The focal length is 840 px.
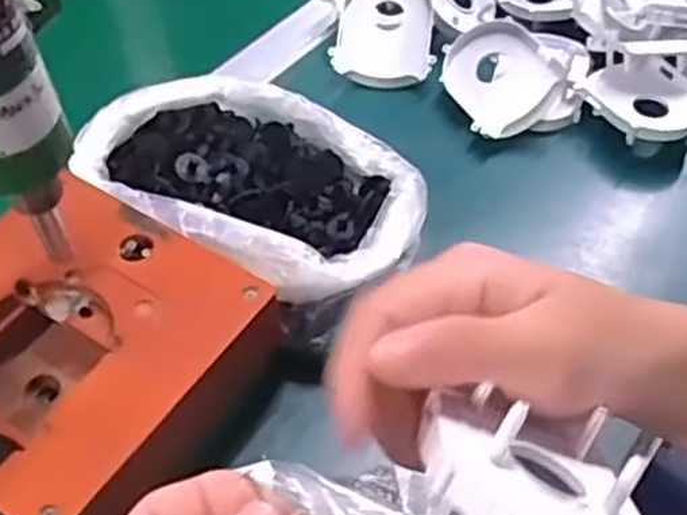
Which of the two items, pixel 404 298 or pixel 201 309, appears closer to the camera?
pixel 404 298

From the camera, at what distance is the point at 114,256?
424mm

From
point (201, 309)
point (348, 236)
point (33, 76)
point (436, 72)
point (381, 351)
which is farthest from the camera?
point (436, 72)

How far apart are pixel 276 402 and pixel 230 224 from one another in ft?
0.33

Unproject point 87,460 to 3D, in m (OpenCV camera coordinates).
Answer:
(-0.108, 0.086, 0.361)

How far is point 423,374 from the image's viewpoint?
24.2cm

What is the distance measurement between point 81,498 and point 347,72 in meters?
0.35

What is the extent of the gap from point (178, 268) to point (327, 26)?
0.28 meters

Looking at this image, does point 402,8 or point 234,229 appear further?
point 402,8

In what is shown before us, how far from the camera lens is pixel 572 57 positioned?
0.59 m

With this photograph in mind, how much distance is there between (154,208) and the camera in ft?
1.52

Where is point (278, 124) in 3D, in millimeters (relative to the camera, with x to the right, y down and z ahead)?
(-41, -85, 537)

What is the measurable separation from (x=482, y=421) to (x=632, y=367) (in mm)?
52

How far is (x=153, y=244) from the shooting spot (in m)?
0.43

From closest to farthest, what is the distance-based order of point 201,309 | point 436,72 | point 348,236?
point 201,309 < point 348,236 < point 436,72

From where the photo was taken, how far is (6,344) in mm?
417

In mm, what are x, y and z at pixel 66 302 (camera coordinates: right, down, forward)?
(-136, 22, 420)

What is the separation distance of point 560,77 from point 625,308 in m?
0.30

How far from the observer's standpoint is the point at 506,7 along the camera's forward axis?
0.61 m

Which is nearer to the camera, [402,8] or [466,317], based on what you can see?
[466,317]

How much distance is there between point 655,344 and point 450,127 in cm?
31.7

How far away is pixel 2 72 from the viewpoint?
0.932 ft

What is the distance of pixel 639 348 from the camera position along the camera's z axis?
0.27m
